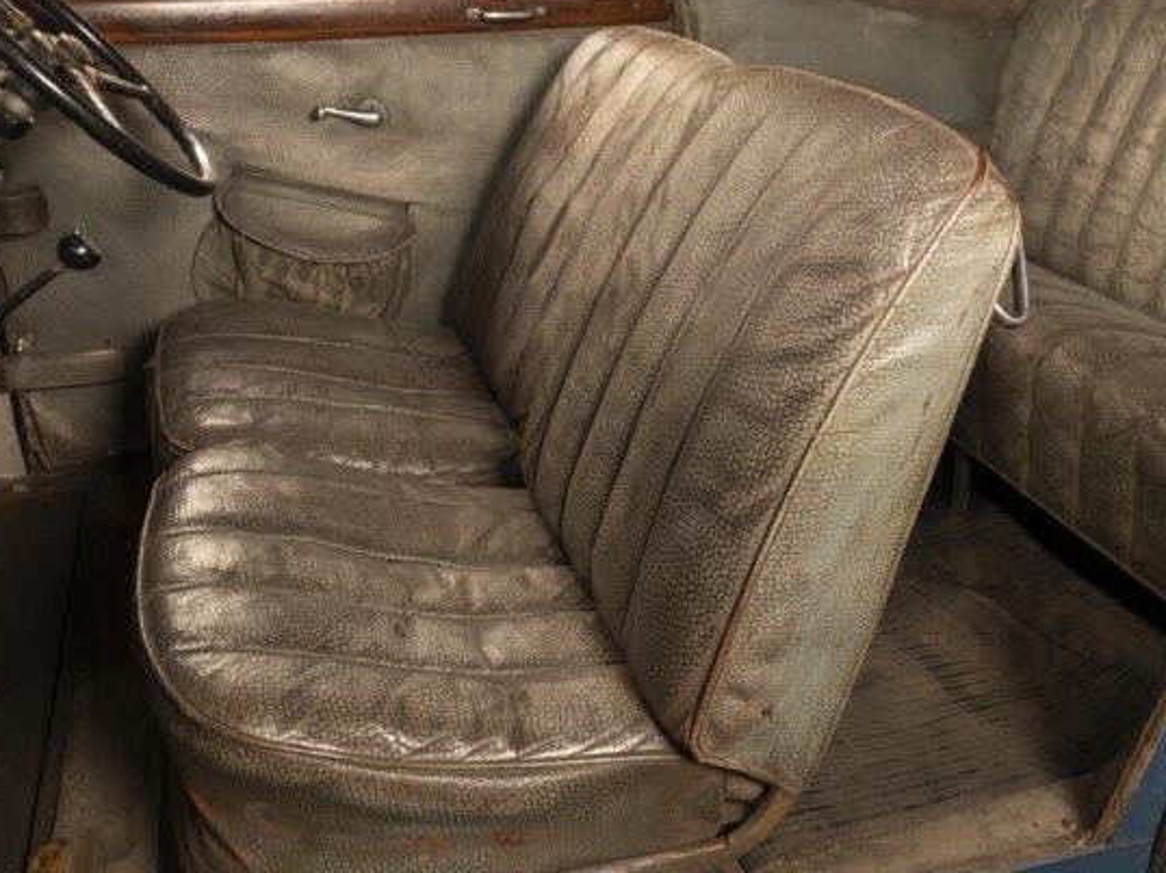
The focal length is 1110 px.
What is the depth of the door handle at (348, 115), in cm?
169.2
